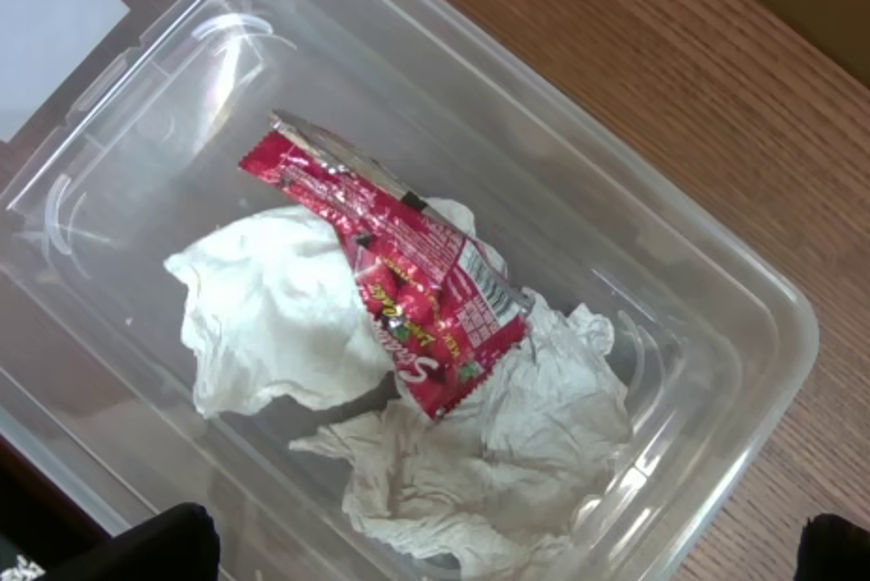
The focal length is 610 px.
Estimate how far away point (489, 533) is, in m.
0.253
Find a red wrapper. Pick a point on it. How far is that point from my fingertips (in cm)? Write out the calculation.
Where the fingertips would meet: at (503, 539), depth ≈ 9.5 cm
Red wrapper: at (442, 303), depth ≈ 24.9 cm
Ahead = object depth - fingertip depth = 24.9 - 9.5 = 15.4 cm
Right of the fingertips ≈ -2.6 cm
Down from the fingertips ≈ -4.2 cm
Total distance = √(ahead² + right² + down²) = √(15.4² + (-2.6)² + (-4.2)²) = 16.2 cm
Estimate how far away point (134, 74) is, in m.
0.296
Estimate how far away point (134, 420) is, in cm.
28.3
